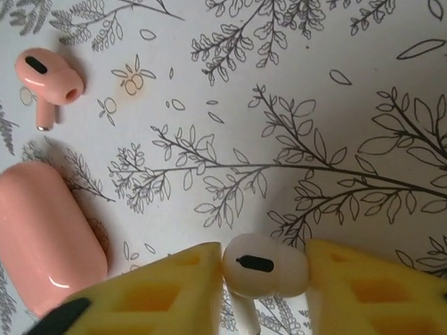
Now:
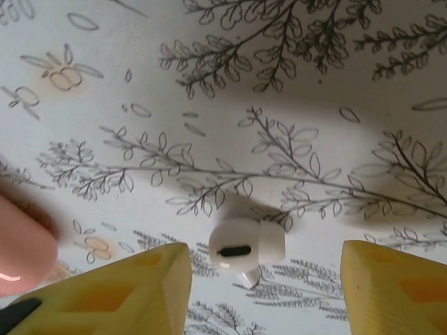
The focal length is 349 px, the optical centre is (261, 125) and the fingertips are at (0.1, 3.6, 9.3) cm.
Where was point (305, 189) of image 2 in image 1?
[316, 180]
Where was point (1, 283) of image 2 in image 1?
[55, 292]
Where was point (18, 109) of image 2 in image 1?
[103, 118]
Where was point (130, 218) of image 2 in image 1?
[166, 234]
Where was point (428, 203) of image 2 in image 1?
out of view
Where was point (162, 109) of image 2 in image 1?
[192, 101]
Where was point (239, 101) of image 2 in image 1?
[247, 81]
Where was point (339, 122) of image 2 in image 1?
[332, 87]
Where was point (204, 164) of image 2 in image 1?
[224, 158]
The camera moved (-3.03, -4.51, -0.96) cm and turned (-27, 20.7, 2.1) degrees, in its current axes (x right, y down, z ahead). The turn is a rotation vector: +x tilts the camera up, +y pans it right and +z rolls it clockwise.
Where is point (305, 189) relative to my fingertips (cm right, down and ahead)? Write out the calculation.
Same point in image 1: (316, 180)
Lens distortion: small
Without the rotation = (316, 180) rotated by (27, -20.7, -2.1) degrees = (184, 9)
Disparity in y = 9 - 189 = -180 px
Pixels from centre = 9 - 125 = -116 px
Depth = (focal length · move down - pixels from centre · move ahead) / disparity = (349 · (-4.51) - (-116) · (-0.96)) / (-180) = (-1573.99 - 111.36) / (-180) = -1685.35 / (-180) = 9.4 cm
Right of the camera = (x - centre x) · depth / focal length = (305 - 261) · 9.4 / 349 = 1.2 cm
Down from the camera = (y - centre y) · depth / focal length = (189 - 125) · 9.4 / 349 = 1.7 cm
From the fingertips = (right, down, depth) - fingertips = (1.2, 1.7, 9.4) - (0.1, 3.6, 9.3) = (1.1, -1.9, 0.1) cm
Between the fingers? maybe
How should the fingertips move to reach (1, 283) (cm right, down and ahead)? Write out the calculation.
Same point in image 1: (55, 292)
Lens distortion: small
Without the rotation = (55, 292) rotated by (27, -20.7, -2.1) degrees = (-119, 149)
Disparity in y = 149 - 283 = -134 px
Pixels from centre = 149 - 125 = 24 px
Depth = (focal length · move down - pixels from centre · move ahead) / disparity = (349 · (-4.51) - 24 · (-0.96)) / (-134) = (-1573.99 - (-23.04)) / (-134) = -1550.95 / (-134) = 11.6 cm
Right of the camera ≈ -8.8 cm
Down from the camera ≈ 5.4 cm
From the fingertips = (right, down, depth) - fingertips = (-8.8, 5.4, 11.6) - (0.1, 3.6, 9.3) = (-8.9, 1.8, 2.3) cm
Between the fingers? no
